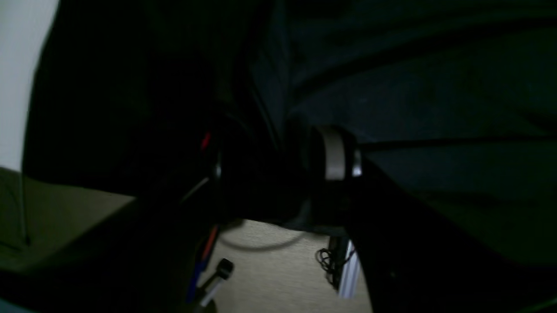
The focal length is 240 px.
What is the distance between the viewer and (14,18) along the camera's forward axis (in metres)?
0.164

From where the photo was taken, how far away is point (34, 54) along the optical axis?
0.553 ft

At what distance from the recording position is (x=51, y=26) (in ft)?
0.544

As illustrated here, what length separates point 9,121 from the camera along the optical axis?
17.5 cm

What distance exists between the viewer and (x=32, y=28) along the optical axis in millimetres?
165

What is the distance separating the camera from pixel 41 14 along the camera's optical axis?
0.530ft

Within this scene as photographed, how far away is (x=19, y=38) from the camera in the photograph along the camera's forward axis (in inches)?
6.55

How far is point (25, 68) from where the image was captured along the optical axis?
170 mm

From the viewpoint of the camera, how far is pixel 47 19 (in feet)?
0.539

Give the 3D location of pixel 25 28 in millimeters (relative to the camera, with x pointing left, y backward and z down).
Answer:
(186, -165, -94)
